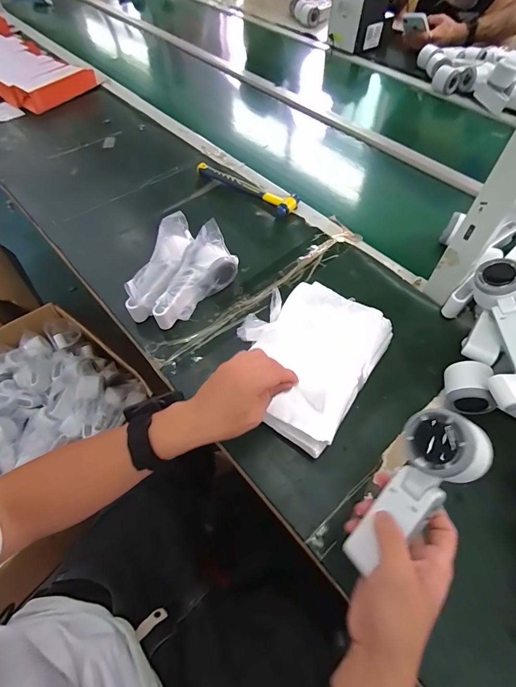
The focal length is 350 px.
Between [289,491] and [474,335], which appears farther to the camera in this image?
[474,335]

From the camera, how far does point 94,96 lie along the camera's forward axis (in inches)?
39.38

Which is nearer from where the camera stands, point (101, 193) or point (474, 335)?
point (474, 335)

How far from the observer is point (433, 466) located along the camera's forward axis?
29.9 cm

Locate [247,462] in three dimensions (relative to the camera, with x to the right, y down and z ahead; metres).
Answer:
(-0.013, 0.150, 0.448)

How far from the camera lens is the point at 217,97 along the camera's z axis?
147.2cm

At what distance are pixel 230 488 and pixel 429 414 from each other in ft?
2.752

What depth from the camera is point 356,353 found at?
49.2 cm

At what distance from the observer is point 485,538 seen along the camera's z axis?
0.403 meters

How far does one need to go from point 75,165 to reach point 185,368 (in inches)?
23.83

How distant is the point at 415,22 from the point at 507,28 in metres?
0.293

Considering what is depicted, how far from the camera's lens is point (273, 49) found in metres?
1.613

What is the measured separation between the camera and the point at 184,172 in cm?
79.7

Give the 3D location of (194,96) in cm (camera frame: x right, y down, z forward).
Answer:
(-26.2, -102.1, 146.1)

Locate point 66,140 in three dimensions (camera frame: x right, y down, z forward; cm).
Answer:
(-47.0, -49.7, 86.9)

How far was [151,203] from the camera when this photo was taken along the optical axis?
0.748m

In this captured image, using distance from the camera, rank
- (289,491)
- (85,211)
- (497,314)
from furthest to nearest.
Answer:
(85,211), (497,314), (289,491)

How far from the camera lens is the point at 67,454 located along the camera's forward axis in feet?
1.227

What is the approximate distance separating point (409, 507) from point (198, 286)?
0.405m

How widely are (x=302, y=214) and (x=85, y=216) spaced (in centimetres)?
44.1

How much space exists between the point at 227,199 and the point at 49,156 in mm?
448

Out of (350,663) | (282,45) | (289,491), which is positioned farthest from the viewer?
(282,45)
